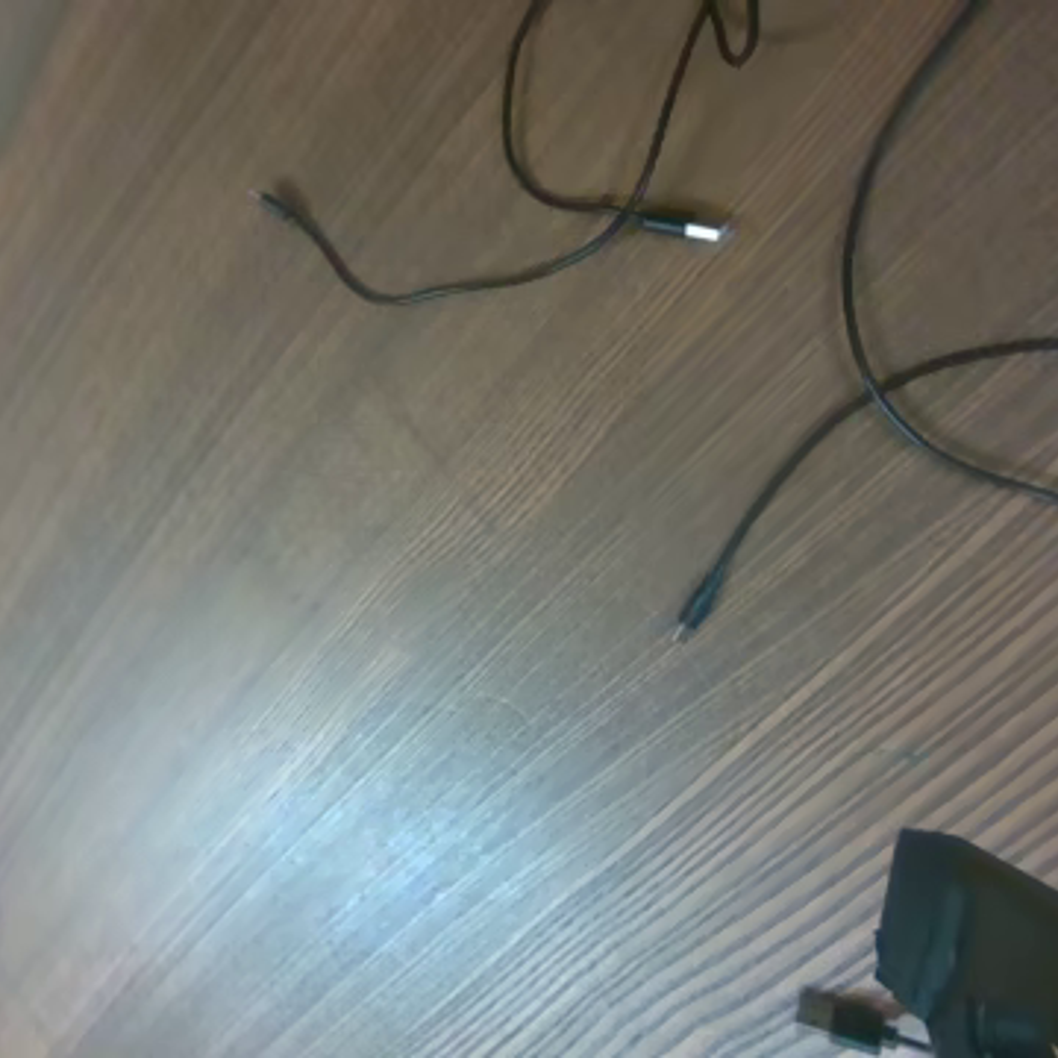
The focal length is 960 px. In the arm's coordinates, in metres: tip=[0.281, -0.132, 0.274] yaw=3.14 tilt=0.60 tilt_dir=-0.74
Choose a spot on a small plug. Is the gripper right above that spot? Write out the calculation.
Small plug: pixel (841, 1012)
Going straight down, the gripper lands at: (804, 595)
Error right in the picture ≈ 0.016 m
Error up in the picture ≈ -0.154 m
Picture right, in the arm's axes = (cos(yaw), sin(yaw)) = (cos(3.14), sin(3.14)) = (-1.000, 0.002)
Picture up, in the arm's axes = (-sin(yaw), cos(yaw)) = (-0.002, -1.000)
Move = error right · picture right + error up · picture up = 0.016 · (-1.000, 0.002) + (-0.154) · (-0.002, -1.000) = (-0.016, 0.154) m
Goal = tip + move = (0.281, -0.132) + (-0.016, 0.154) = (0.265, 0.022) m
Length of the move = √((-0.016)² + 0.154²) = 0.155 m
Lined up (within 0.02 m)? 0.155 ≥ 0.02, so no
